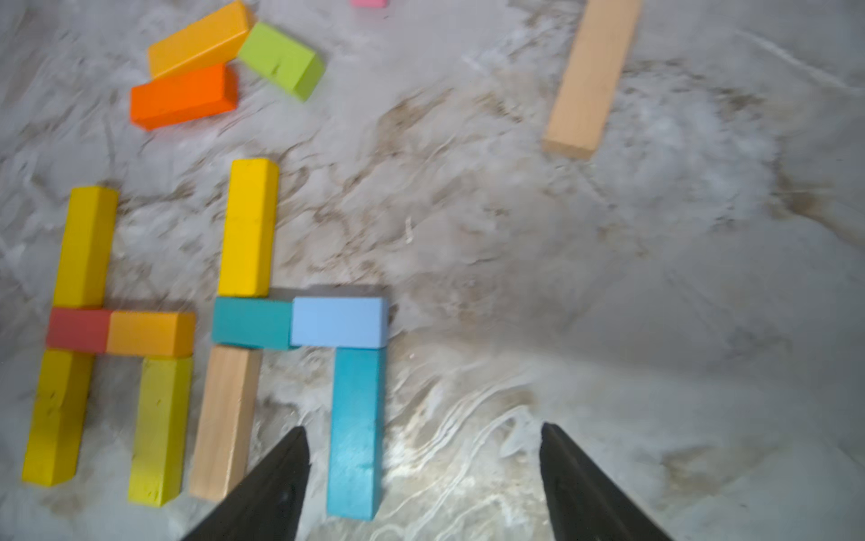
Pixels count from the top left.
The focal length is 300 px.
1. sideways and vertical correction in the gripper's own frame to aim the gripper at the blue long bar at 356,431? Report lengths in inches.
The sideways and vertical offset from the gripper's axis to the blue long bar at 356,431 is 1.7 inches left and 2.9 inches down.
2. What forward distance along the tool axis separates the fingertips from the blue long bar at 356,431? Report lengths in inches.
The forward distance from the fingertips along the gripper's pointing direction to the blue long bar at 356,431 is 2.3 inches.
